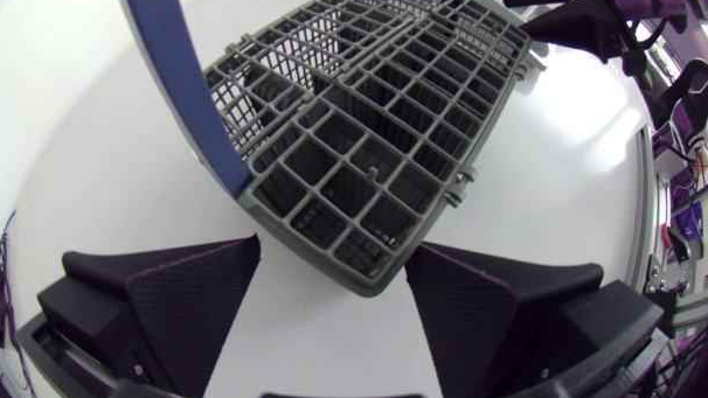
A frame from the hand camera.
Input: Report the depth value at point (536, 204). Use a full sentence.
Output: Point (536, 204) is at a depth of 8.9 in.
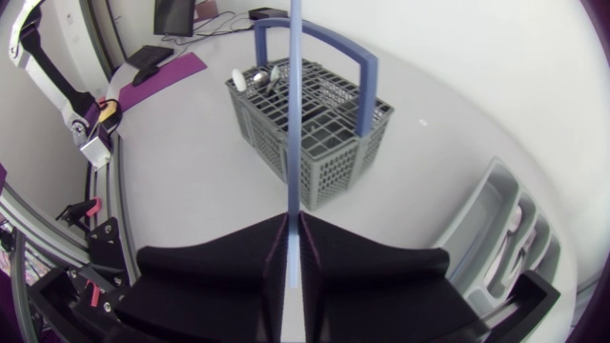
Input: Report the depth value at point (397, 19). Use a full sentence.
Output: Point (397, 19) is at a depth of 22.3 in.
